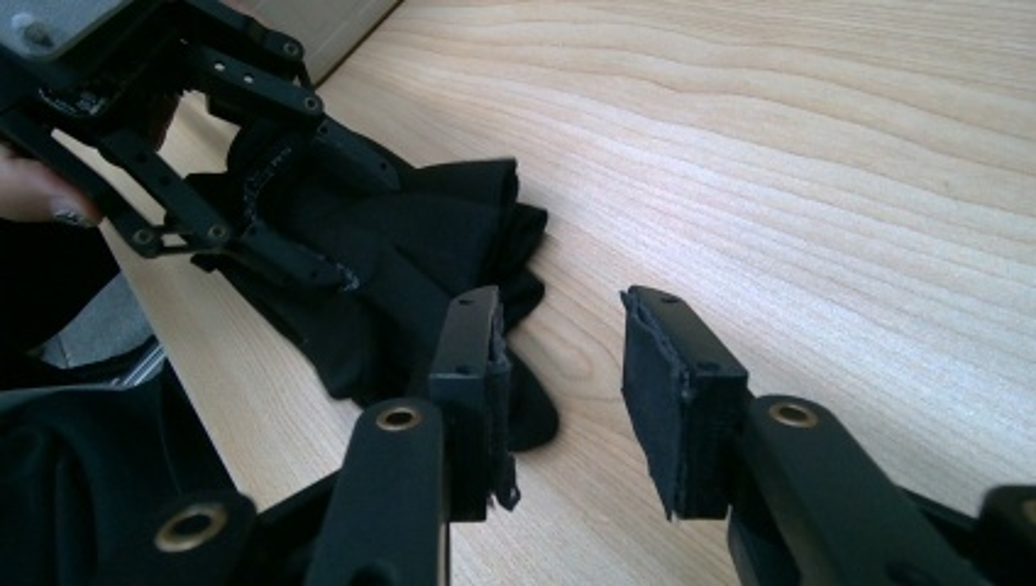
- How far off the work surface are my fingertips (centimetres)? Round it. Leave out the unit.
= 6
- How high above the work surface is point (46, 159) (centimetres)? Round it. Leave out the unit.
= 10
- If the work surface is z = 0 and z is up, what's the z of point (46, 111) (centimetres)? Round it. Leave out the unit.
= 10
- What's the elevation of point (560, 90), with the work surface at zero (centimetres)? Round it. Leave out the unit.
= 0
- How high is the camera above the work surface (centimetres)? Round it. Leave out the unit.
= 16
